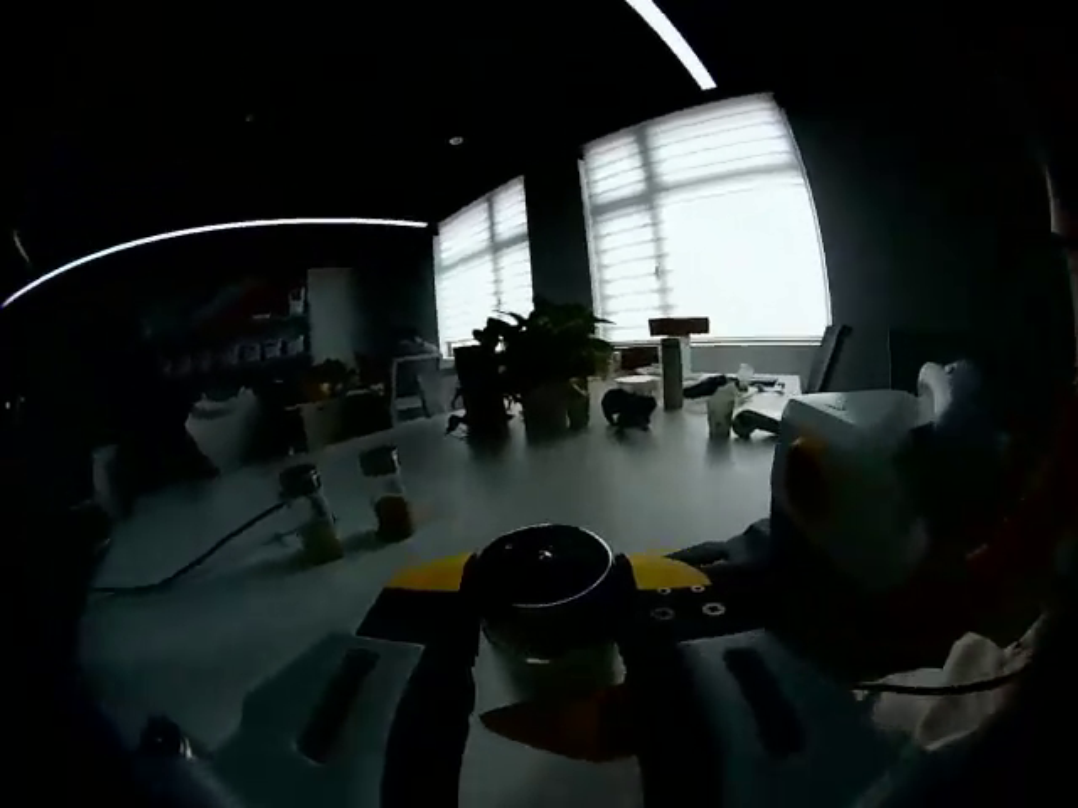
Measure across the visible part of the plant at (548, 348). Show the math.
Real span ~ 21.3 cm
Endpoints: (532, 310), (562, 381)
Span in pixels = sqrt((562 - 532)**2 + (381 - 310)**2) = 77 px
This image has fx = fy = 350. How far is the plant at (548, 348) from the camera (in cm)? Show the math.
Distance from the camera = focal length * real span / span in pixels = 350 * 21.3 / 77 = 96.8 cm
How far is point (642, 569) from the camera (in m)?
0.09
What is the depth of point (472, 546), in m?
0.41
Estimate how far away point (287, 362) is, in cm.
368.6
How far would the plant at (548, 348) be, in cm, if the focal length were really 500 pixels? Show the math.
Distance from the camera = focal length * real span / span in pixels = 500 * 21.3 / 77 = 138.3 cm
